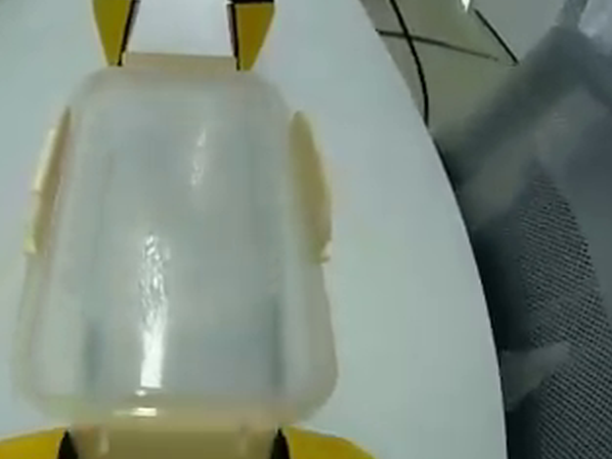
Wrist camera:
Operator: how much further is the spot at 26,120 than the spot at 6,342 from the cam
(Unit: mm) Spell it out.
Robot: ninety-two millimetres
Operator: What is the depth value of the yellow latch near 174,454? (Unit: mm) Spell it out.
Robot: one hundred two millimetres
Operator: Quick one: depth of the spot at 472,22? (Unit: mm) Spell it out.
Robot: two thousand four hundred twenty-four millimetres
Operator: Report the depth value at the spot at 347,219. (Unit: mm) Spell it out.
Robot: two hundred ninety-four millimetres
Operator: Need depth of the spot at 413,399 from the camera. (Unit: mm) Spell it out.
Robot: two hundred thirty-five millimetres
Operator: Please tell me whether the spot at 440,114 or the spot at 452,12 is farther from the camera.
Robot: the spot at 452,12
Operator: What is the distance between the yellow latch near 174,454 and the spot at 413,399, measured point to point? (Unit: mm) Spell it out.
Robot: one hundred seventy-four millimetres
